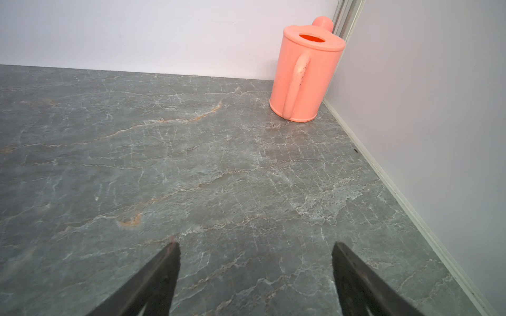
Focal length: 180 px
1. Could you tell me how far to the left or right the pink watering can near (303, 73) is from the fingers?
right by 68 millimeters
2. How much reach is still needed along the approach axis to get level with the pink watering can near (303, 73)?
about 209 millimeters
